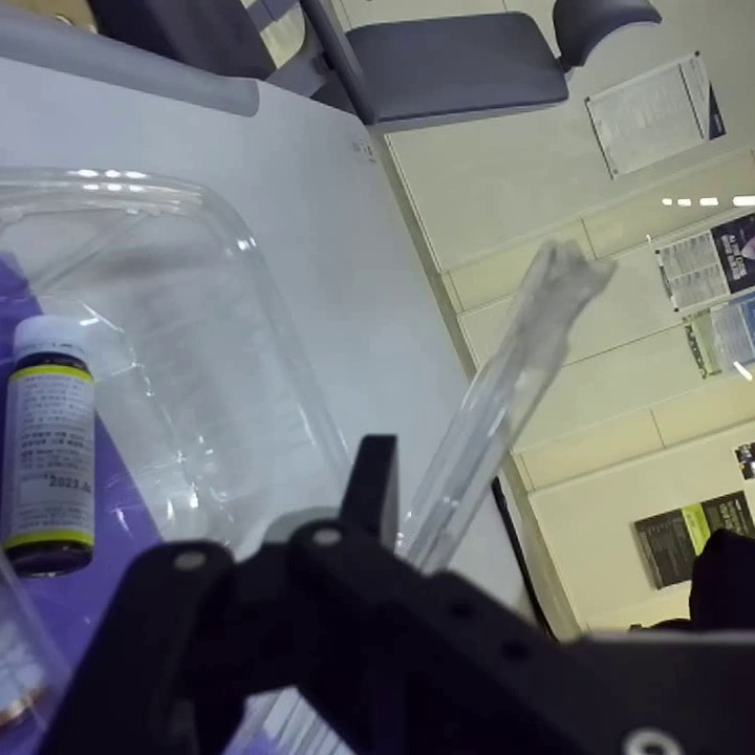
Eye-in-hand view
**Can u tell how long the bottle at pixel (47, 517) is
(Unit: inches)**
3.3 inches

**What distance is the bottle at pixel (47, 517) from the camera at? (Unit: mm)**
217 millimeters

